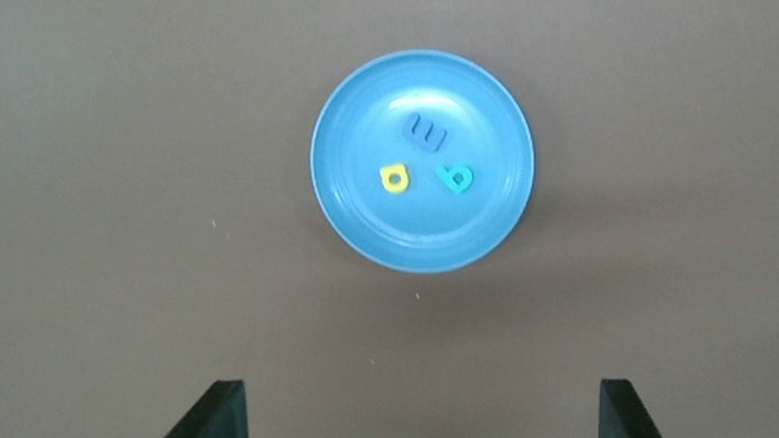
After a 20 cm push forward along its pointing axis, is the end effector still shy of the blue plate at [421, 145]?
Yes.

Could you tell me how far to the left or right the blue plate at [421, 145] is from the fingers? Answer in a sentence.
Lining my fingers up with the blue plate at [421, 145] takes a sideways move of 2.7 cm left.

